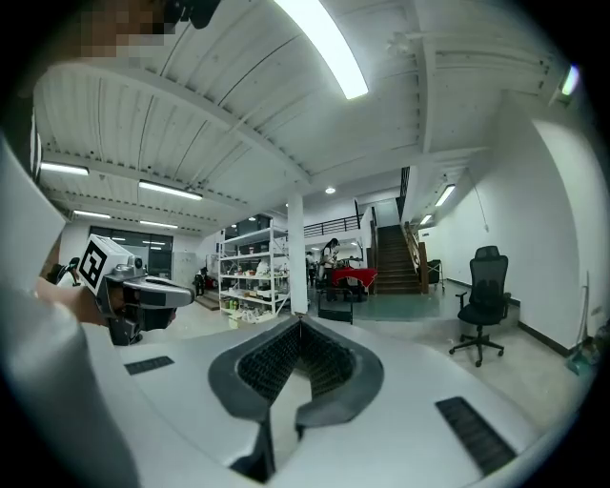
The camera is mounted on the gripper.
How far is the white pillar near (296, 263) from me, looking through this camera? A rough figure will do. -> 102 in
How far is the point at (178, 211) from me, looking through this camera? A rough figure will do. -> 134 in
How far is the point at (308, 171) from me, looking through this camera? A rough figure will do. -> 95 in
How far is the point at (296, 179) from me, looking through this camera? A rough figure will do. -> 106 in
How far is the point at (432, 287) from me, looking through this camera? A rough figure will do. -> 122 in
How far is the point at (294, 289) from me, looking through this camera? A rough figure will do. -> 100 in
